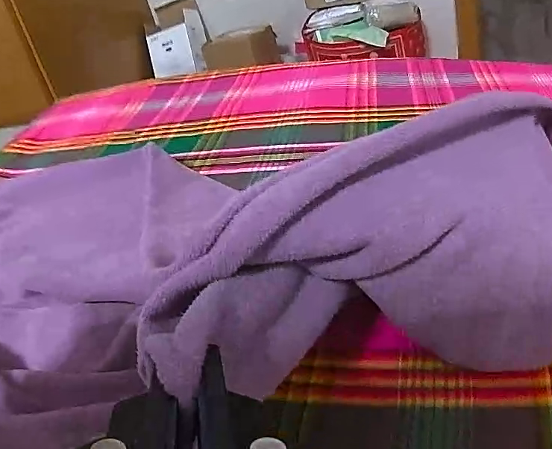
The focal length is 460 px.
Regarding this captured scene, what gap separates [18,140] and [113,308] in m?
0.40

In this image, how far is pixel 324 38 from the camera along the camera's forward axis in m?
1.05

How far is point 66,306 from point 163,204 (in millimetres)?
98

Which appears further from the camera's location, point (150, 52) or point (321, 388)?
point (150, 52)

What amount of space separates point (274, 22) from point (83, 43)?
22.31 inches

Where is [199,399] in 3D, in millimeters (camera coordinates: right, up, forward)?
(-16, -39, 96)

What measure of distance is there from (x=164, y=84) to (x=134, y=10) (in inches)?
35.44

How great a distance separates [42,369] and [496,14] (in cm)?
161.1

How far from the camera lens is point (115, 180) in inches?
14.67

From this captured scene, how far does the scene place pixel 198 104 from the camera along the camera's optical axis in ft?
1.66

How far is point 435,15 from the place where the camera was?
1.14m

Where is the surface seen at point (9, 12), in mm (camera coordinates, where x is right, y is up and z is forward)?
(-586, 500, 839)

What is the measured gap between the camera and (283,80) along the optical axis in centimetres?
51.0

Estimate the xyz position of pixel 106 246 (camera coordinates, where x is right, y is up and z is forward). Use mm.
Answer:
(-120, -15, 311)

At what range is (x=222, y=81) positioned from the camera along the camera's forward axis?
54.6 cm

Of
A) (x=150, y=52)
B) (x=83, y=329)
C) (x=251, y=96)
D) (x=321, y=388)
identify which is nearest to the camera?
(x=321, y=388)

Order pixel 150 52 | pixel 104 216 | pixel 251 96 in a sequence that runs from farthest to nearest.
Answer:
1. pixel 150 52
2. pixel 251 96
3. pixel 104 216

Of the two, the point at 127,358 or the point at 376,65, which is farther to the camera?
the point at 376,65

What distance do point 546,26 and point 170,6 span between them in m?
1.28

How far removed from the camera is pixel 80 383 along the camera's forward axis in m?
0.22

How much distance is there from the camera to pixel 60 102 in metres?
0.62

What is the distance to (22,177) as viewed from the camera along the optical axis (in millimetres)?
410

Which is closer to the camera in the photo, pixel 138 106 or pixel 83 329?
pixel 83 329
